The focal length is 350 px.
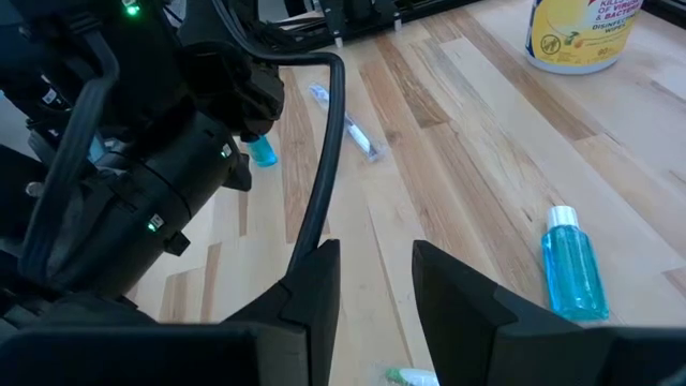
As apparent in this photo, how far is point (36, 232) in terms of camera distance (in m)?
0.132

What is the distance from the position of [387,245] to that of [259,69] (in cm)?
19.0

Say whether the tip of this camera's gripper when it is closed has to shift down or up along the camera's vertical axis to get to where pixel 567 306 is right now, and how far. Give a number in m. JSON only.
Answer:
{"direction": "down", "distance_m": 0.059}

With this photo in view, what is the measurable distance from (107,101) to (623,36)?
0.505m

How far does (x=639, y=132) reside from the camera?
0.349 meters

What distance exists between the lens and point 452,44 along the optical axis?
536 millimetres

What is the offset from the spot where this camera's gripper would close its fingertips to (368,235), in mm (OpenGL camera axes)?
(13, -20, -230)

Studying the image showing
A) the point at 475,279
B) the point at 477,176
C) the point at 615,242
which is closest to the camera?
the point at 475,279

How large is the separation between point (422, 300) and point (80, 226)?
15.0 centimetres

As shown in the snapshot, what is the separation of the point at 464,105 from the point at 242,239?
31.0cm

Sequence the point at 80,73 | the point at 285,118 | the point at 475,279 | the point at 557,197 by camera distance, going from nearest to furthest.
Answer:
1. the point at 475,279
2. the point at 80,73
3. the point at 557,197
4. the point at 285,118

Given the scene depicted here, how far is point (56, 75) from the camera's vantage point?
0.485ft

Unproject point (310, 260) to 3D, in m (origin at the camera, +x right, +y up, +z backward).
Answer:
(-0.008, -0.016, -0.089)

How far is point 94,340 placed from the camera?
0.114 ft

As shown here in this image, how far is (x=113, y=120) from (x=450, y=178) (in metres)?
0.298

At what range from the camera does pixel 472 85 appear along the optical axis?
459mm

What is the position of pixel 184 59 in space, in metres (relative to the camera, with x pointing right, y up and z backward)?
(-0.088, 0.075, -0.192)

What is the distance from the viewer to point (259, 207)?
1.302 ft

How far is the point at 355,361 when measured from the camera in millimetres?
266

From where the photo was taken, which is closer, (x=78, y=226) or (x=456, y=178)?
(x=78, y=226)

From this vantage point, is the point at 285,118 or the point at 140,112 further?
the point at 285,118

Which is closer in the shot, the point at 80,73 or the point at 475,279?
the point at 475,279

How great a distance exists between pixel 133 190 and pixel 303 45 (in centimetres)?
51.9

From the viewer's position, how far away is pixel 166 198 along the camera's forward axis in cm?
18.1

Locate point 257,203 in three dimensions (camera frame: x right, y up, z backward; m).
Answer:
(-0.099, -0.009, -0.402)

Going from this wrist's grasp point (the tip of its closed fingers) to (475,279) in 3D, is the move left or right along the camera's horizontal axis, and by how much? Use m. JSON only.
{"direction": "right", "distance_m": 0.018}

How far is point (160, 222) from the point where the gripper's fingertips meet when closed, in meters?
0.127
